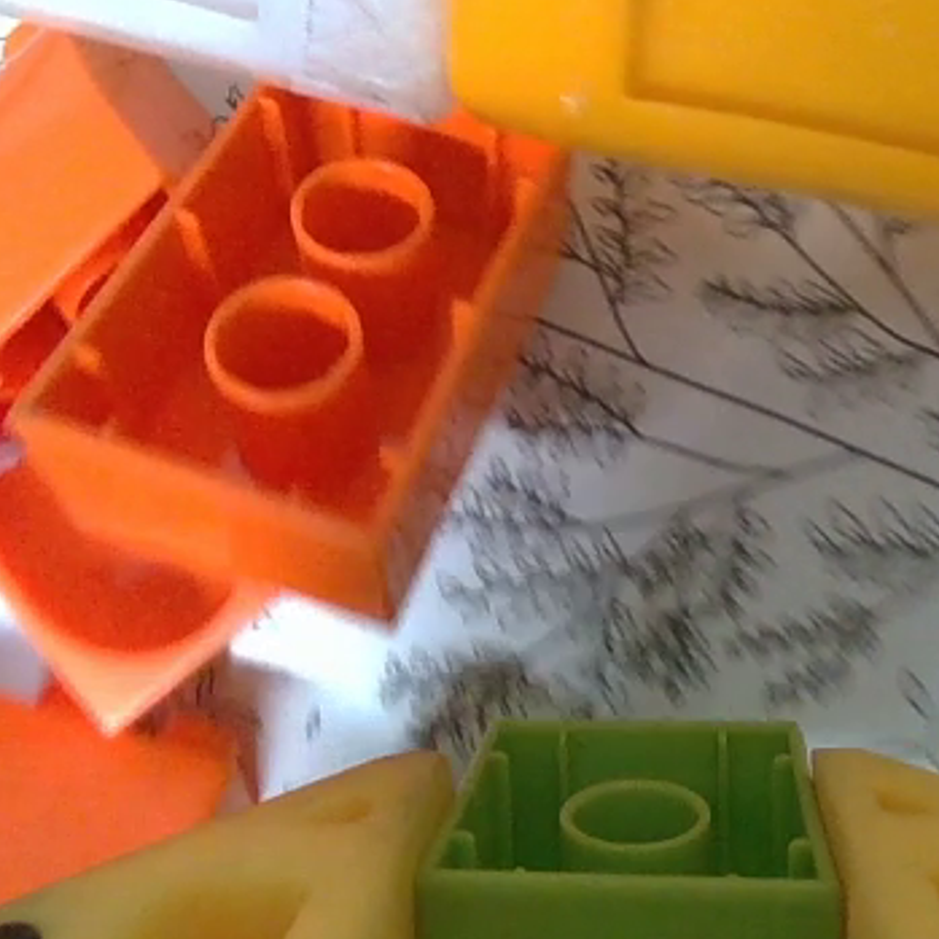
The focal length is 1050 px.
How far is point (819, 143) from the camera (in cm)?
8.6
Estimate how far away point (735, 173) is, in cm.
9.1
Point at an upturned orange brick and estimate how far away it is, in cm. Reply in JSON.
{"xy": [281, 364], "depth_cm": 9.2}
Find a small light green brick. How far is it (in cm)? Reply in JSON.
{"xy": [633, 902], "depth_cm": 7.0}
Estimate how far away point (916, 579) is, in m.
0.120
